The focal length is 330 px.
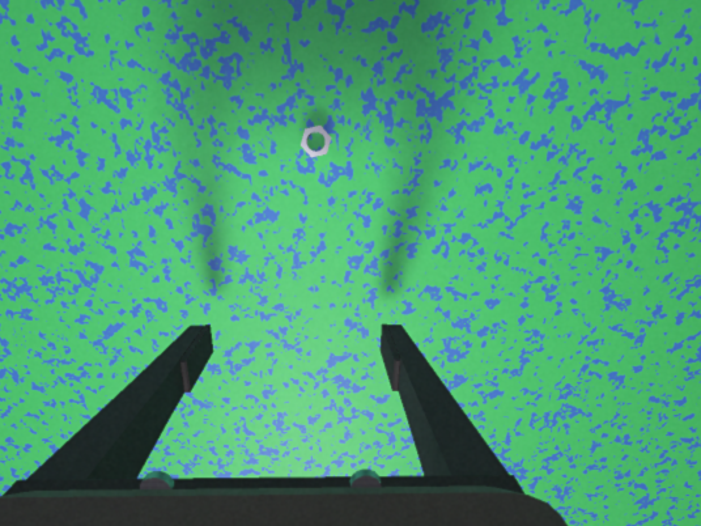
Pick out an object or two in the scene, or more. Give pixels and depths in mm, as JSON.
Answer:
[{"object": "nut", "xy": [313, 131], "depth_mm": 115}]

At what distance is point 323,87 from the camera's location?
116 mm

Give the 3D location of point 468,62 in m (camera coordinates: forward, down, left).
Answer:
(0.117, -0.069, -0.040)

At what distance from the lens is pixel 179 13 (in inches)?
4.17

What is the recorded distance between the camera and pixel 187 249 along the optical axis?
5.08 inches

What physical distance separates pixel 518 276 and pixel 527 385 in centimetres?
5.5

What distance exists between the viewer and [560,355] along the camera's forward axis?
0.15 metres

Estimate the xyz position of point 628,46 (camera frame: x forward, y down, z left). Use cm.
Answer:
(12.0, -7.3, -9.3)

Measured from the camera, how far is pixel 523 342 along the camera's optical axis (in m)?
0.15

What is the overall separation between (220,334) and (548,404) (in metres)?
0.15

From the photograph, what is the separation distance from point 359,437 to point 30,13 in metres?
0.21

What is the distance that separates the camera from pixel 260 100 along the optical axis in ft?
0.38

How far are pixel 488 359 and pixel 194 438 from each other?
0.475ft

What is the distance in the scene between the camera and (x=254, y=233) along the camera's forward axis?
129 millimetres

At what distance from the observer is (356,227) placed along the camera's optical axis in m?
0.13
